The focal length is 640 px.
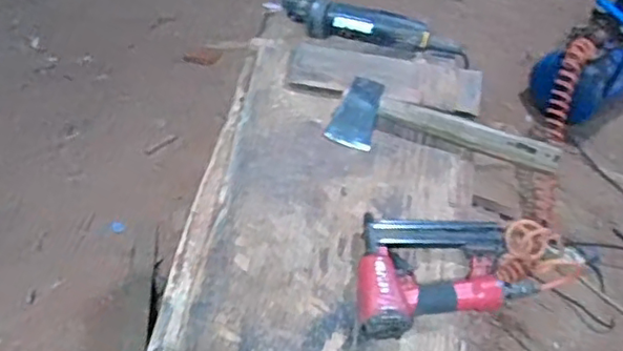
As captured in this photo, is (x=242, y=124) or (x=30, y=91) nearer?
(x=242, y=124)

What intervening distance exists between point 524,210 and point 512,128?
40.2 centimetres

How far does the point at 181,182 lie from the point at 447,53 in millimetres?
1173

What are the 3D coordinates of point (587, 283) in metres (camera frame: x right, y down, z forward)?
(0.719, 0.280, 1.662)

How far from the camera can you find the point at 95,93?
6.976 ft

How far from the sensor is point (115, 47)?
2.407 meters

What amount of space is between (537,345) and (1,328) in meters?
1.364

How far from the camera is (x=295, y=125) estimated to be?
1.031 m

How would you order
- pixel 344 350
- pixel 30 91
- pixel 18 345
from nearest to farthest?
pixel 344 350 < pixel 18 345 < pixel 30 91

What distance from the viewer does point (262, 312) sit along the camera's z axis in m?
0.869

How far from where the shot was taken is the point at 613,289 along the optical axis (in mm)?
1670

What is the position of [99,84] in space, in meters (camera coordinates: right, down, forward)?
(-0.707, -0.302, 2.157)

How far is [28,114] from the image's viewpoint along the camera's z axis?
2116 mm

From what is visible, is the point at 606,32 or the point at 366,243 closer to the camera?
the point at 366,243

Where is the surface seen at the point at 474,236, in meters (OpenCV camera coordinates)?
(0.233, 0.088, 0.916)

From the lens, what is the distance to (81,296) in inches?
67.98

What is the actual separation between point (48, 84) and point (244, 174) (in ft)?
4.822

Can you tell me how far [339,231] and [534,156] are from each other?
0.330m

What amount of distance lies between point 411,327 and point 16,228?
1.382 metres

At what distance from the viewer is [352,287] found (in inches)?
34.73

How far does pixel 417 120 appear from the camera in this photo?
1024mm

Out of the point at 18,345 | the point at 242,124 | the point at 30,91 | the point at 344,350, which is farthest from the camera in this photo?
the point at 30,91
